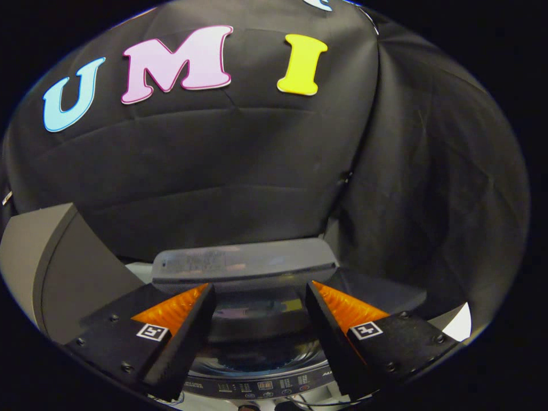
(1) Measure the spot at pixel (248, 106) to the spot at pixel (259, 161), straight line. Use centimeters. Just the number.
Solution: 25.4
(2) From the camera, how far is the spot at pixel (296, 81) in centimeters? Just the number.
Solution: 49.4
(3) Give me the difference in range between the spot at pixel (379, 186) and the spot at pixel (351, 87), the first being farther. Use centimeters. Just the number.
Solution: 18.6
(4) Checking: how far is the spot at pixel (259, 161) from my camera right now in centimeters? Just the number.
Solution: 69.8
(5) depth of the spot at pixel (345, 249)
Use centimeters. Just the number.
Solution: 100.0
